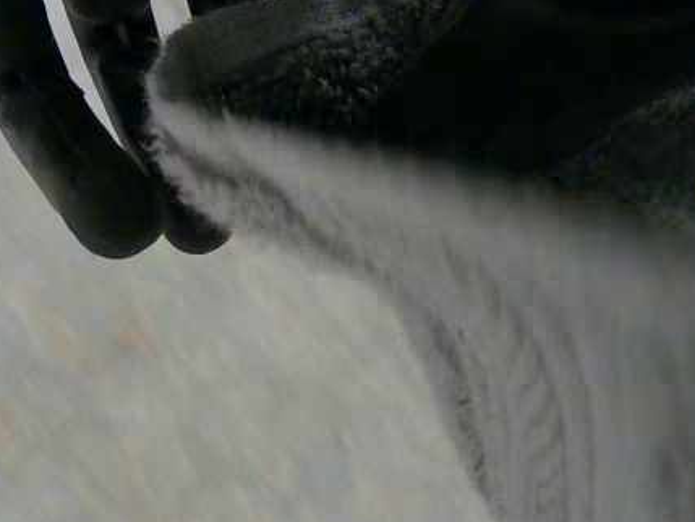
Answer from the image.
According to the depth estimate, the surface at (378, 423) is 0.614 m from the camera.
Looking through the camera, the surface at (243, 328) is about 0.598 m away.
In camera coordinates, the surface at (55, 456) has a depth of 0.542 m.
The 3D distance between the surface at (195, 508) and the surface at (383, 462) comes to 0.179 m.
